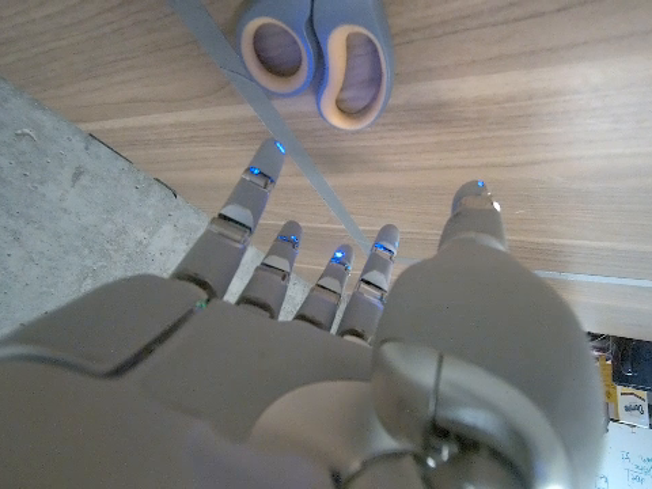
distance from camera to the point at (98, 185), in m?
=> From where the picture was taken, the point at (98, 185) is about 0.330m away.
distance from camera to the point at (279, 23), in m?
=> From where the picture was taken, the point at (279, 23) is about 0.140m away.
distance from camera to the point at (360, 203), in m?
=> From where the picture was taken, the point at (360, 203) is about 0.287m away.
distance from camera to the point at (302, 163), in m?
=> From where the picture was taken, the point at (302, 163) is about 0.256m away.
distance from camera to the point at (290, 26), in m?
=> From where the picture was taken, the point at (290, 26) is about 0.139m away.
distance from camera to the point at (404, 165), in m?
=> From where the picture was taken, the point at (404, 165) is about 0.218m away.
